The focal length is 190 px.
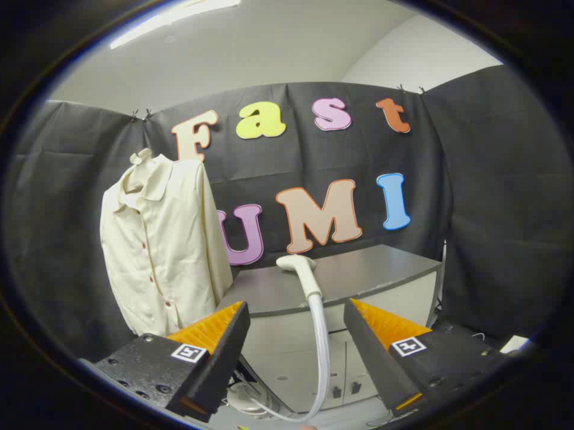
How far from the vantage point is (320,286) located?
406 millimetres

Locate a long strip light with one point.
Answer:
[174, 15]

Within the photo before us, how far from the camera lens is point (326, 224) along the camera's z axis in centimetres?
79.3

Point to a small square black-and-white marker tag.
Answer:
(189, 352)

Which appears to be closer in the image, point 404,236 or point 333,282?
point 333,282

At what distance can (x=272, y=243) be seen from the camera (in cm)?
80.4

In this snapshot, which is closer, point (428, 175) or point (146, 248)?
point (146, 248)

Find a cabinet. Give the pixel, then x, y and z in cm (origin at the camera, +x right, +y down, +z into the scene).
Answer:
[294, 358], at (1.0, 38.9, 33.2)

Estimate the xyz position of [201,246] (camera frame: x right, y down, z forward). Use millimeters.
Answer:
(-201, 84, 417)

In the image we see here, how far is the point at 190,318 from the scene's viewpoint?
0.379m

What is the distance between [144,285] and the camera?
0.383 metres

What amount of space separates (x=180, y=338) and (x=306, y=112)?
97.5cm

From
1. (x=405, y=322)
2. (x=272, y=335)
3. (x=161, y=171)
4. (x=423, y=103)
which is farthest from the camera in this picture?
(x=423, y=103)

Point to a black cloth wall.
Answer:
(479,180)

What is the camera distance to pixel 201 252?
0.413 m

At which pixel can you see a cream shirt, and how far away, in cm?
(162, 244), 39.7 cm

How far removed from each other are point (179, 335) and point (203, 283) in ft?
1.198

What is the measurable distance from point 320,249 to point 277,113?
0.755 m

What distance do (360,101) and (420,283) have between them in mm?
970

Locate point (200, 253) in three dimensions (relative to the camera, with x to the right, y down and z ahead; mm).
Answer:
(-205, 101, 410)

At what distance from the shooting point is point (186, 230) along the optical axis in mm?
412

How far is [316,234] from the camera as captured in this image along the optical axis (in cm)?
79.5
